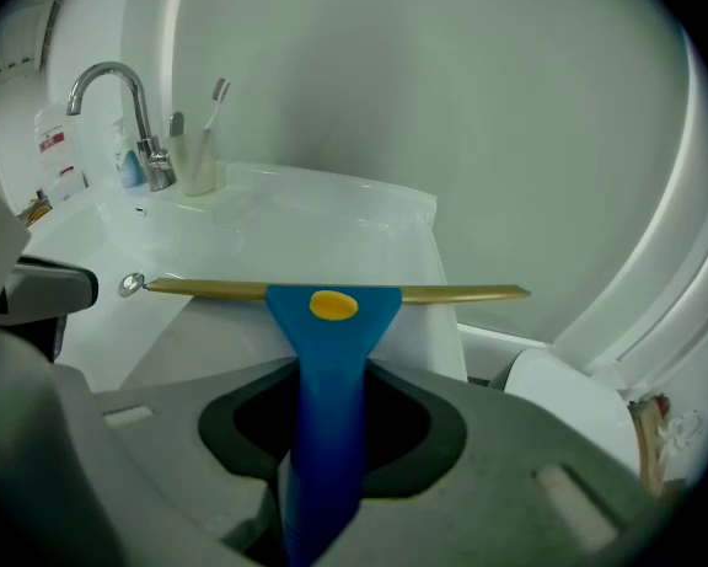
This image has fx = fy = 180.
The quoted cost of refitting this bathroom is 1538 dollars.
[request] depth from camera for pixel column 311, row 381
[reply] Approximately 0.08 meters.
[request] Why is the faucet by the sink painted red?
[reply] The faucet isn't red; it has a shiny chrome finish.
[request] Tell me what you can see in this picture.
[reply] I see a blue squeegee in my gripper, with a white sink, a curved faucet, a toothbrush in a cup and a soap bottle behind it, and a white toilet lid off to the right.
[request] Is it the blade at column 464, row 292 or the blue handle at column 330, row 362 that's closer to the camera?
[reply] The blue handle.
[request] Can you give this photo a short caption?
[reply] A gripper holds a squeegee in front of a bathroom sink.
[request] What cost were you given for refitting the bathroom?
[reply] The quoted cost is 1538 dollars.
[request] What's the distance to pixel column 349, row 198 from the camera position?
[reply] Approximately 0.25 meters.
